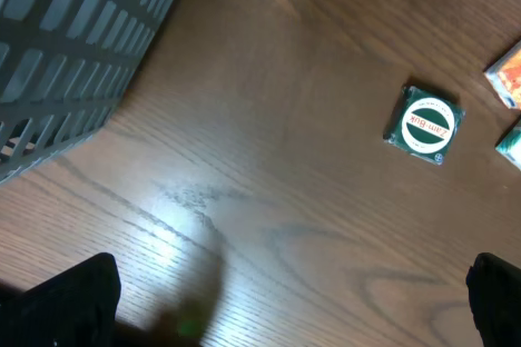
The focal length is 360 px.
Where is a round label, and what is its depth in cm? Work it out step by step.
Position in the image: (428, 119)
Edges: (428, 98), (428, 152)
Size in pixels = 152 - 98 = 54 px
Real size ≈ 5.5 cm
Distance = focal length · real size / size in pixels = 360 · 5.5 / 54 = 36.7 cm
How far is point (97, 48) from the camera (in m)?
0.228
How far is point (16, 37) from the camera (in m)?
0.142
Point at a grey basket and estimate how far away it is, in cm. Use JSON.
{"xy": [77, 7], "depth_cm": 17.3}
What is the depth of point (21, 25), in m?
0.140
